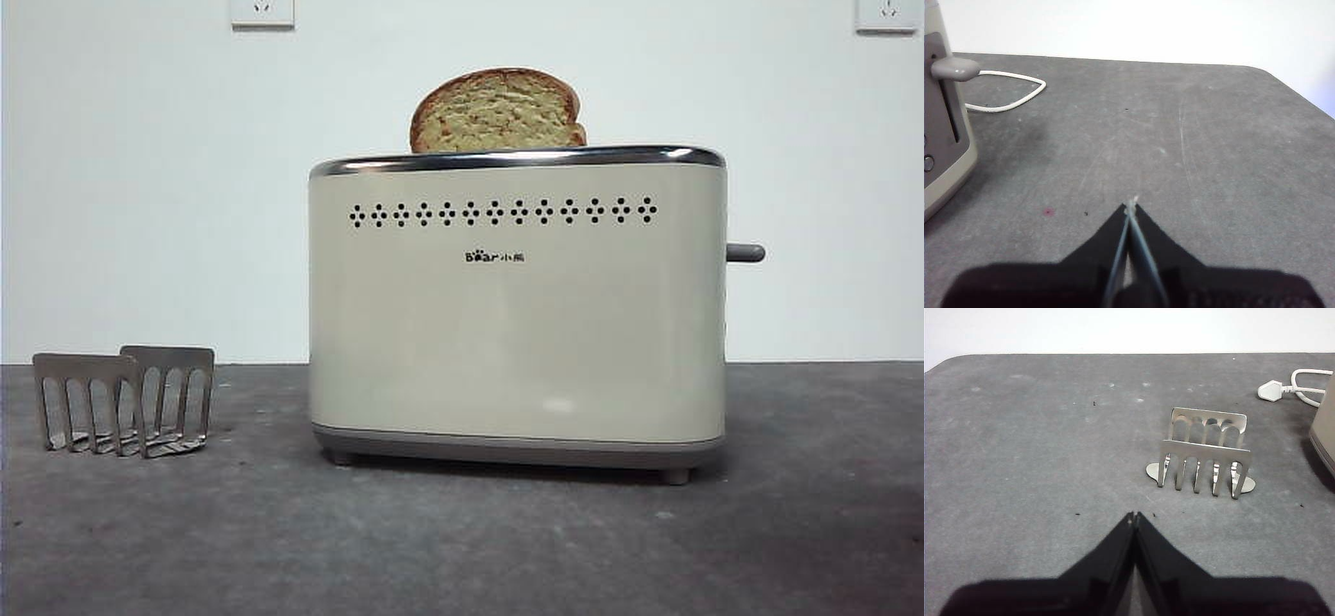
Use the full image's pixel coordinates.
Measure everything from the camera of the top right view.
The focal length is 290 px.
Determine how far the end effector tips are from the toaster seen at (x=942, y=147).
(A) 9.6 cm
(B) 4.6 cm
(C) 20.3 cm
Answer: C
